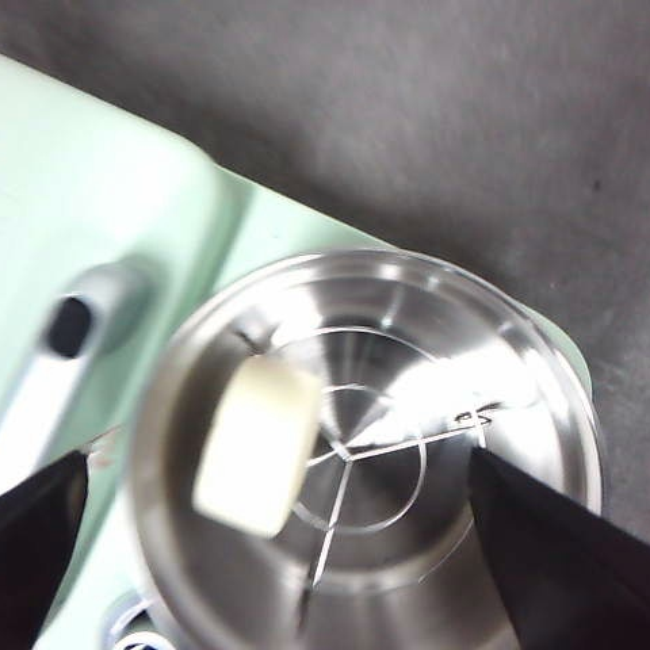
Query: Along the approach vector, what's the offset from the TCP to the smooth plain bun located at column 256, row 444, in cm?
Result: 7.6
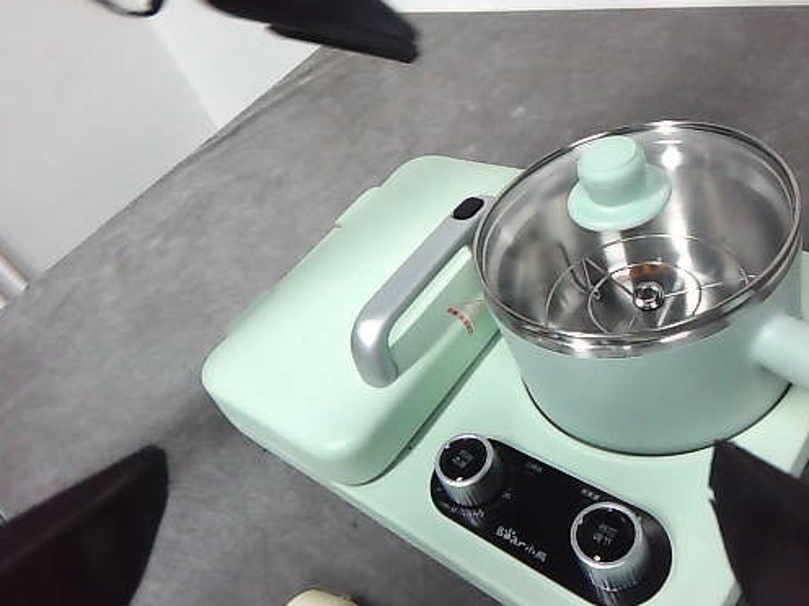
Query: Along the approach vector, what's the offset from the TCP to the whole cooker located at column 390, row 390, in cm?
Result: 26.8
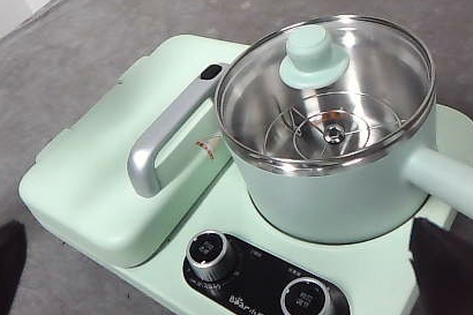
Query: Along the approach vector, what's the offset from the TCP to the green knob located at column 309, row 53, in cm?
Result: 23.8
